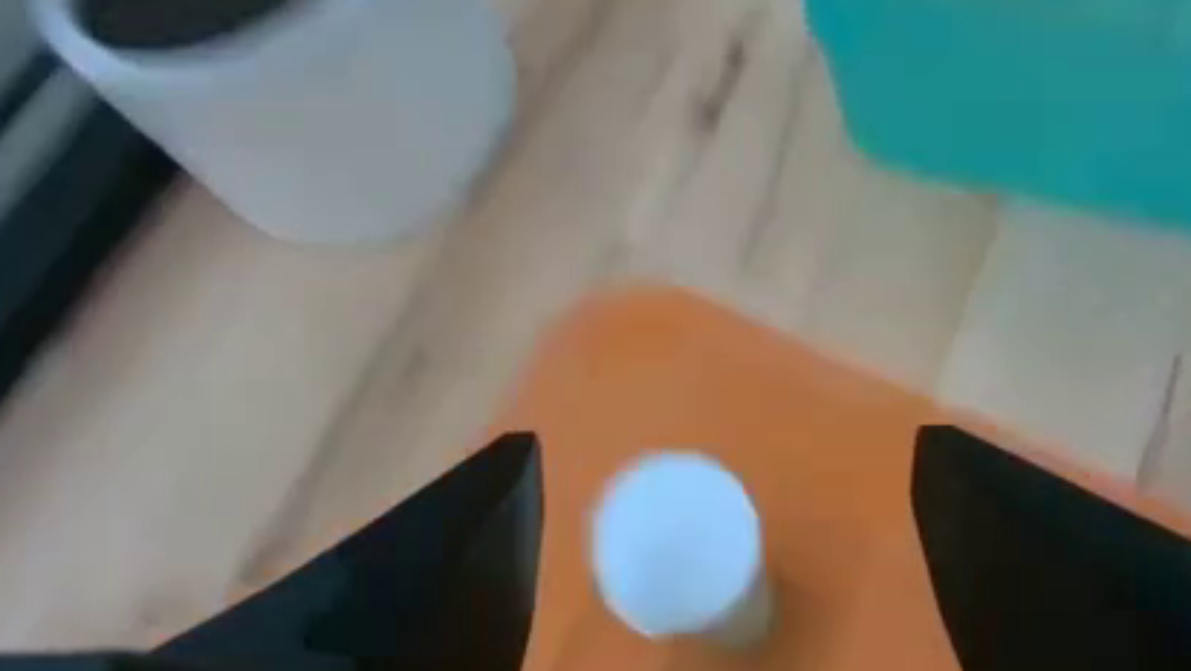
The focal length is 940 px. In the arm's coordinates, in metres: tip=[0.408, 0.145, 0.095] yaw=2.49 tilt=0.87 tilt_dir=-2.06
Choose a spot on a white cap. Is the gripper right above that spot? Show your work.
White cap: pixel (674, 533)
Going straight down, the gripper lands at: (750, 548)
Offset right in the image ~ -0.010 m
Offset up in the image ~ 0.002 m
Image right, in the arm's axes = (cos(yaw), sin(yaw)) = (cos(2.49), sin(2.49)) = (-0.795, 0.606)
Image up, in the arm's axes = (-sin(yaw), cos(yaw)) = (-0.606, -0.795)
Move = offset right * image right + offset up * image up = -0.010 * (-0.795, 0.606) + 0.002 * (-0.606, -0.795) = (0.007, -0.008) m
Target = tip + move = (0.408, 0.145) + (0.007, -0.008) = (0.415, 0.137) m
Length of the move = sqrt(0.007**2 + (-0.008)**2) = 0.011 m
Lined up (within 0.02 m)? 0.011 < 0.02, so yes
